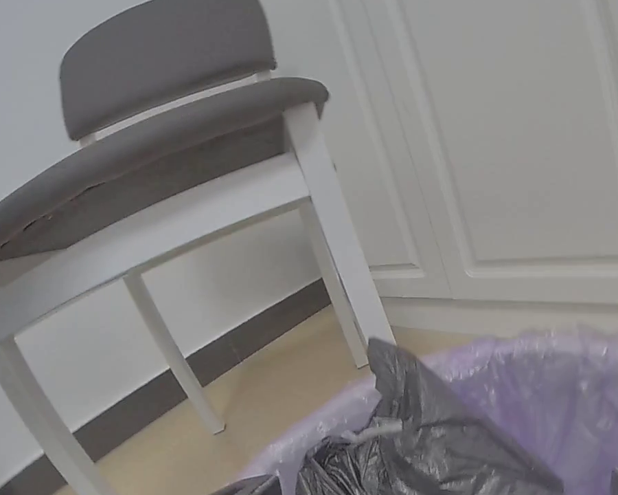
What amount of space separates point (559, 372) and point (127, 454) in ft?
3.061

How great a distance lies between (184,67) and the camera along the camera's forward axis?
607 millimetres

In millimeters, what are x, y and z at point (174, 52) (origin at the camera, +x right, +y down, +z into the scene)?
(-249, -331, 605)

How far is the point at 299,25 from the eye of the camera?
27.27 inches

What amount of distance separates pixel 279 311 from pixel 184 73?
693mm

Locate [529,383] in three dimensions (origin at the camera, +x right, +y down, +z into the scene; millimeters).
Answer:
(107, 68, 146)

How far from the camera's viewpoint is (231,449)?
606 millimetres

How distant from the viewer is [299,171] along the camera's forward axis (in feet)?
0.958

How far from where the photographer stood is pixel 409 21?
49.7 centimetres

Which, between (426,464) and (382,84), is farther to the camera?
(382,84)

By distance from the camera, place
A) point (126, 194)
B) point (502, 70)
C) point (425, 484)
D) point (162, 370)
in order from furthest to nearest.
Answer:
1. point (162, 370)
2. point (502, 70)
3. point (126, 194)
4. point (425, 484)

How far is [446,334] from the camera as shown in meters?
0.668

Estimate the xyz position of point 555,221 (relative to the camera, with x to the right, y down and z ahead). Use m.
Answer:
(0.333, -0.047, 0.414)

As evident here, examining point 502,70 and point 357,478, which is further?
point 502,70

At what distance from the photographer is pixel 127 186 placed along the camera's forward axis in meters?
0.271

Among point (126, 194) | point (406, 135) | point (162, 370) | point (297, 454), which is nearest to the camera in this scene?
point (297, 454)

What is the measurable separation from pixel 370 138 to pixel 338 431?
0.568 metres

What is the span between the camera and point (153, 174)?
10.80 inches

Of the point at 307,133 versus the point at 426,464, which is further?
the point at 307,133

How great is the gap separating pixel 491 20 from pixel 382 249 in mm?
468

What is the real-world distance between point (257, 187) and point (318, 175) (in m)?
0.048

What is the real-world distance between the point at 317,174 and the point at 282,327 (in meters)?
0.853

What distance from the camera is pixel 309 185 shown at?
291mm
